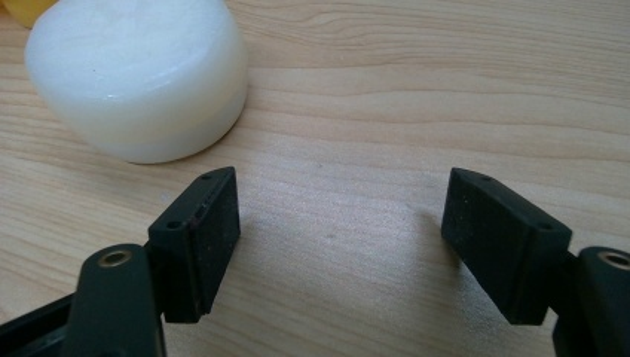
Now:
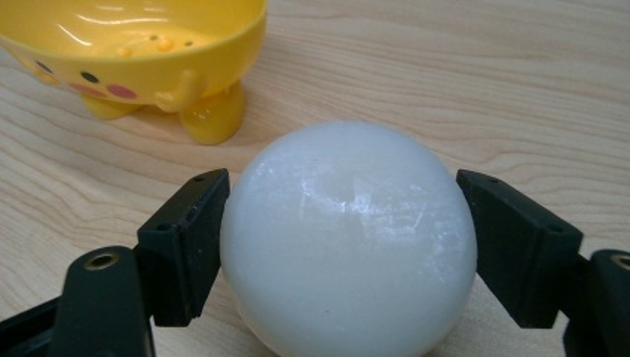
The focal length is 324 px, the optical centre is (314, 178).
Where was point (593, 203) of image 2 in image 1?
[392, 41]
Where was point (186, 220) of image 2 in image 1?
on the gripper
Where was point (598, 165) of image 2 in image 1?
[400, 16]
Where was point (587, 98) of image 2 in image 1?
out of view
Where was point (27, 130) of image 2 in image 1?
out of view
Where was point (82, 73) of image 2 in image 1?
out of view
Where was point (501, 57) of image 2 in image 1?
out of view
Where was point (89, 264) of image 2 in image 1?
on the gripper
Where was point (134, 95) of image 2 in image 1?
out of view
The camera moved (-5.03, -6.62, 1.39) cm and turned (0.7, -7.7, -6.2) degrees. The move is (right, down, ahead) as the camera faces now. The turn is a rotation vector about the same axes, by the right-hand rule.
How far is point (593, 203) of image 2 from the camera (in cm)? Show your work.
Match in image 1: (392, 41)
Lens distortion: small
Corrected for the turn = (392, 41) rotated by (-0.7, 7.7, 6.2) degrees = (454, 51)
Disparity in y = 51 − 203 = -152 px
Pixels from centre = 51 − 178 = -127 px
Depth = (focal length × move down − pixels from centre × move ahead) / disparity = (324 × (-6.62) − (-127) × 1.39) / (-152) = (-2144.88 − (-176.53)) / (-152) = -1968.35 / (-152) = 12.9 cm
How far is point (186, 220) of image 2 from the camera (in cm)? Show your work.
Match in image 1: it moves with the camera, so can't triangulate
Depth ≈ 7.1 cm
